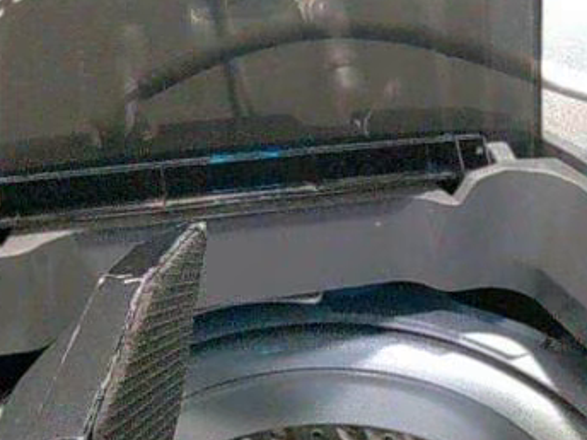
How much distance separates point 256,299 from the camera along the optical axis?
477mm

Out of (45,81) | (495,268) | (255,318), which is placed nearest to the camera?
(45,81)

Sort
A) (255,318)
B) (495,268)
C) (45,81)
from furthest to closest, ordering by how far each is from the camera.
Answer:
(255,318) → (495,268) → (45,81)

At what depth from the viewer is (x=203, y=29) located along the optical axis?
0.429 meters

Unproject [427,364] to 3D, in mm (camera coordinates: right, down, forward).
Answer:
(98, 104, 514)

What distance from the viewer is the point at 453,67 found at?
463 mm

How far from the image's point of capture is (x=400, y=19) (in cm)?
44.6

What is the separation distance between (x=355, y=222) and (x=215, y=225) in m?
0.092

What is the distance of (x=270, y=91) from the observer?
0.453 meters

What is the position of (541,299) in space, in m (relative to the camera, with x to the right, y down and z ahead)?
(0.163, 0.052, 0.457)

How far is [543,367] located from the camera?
1.534 ft

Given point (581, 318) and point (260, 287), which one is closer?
point (581, 318)

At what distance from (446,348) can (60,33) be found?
336 mm

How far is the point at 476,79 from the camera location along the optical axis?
467 millimetres

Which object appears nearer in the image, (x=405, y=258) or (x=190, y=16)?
(x=190, y=16)

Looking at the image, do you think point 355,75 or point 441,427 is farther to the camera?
point 441,427

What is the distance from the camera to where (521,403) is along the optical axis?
0.476 m

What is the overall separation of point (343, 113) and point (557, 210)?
5.97 inches

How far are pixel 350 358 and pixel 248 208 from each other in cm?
15.7

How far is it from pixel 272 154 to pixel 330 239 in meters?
0.069

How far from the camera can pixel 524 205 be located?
0.447 m

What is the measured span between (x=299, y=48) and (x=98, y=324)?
1.256 feet

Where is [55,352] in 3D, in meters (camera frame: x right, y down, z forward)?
(-0.027, 0.015, 0.082)
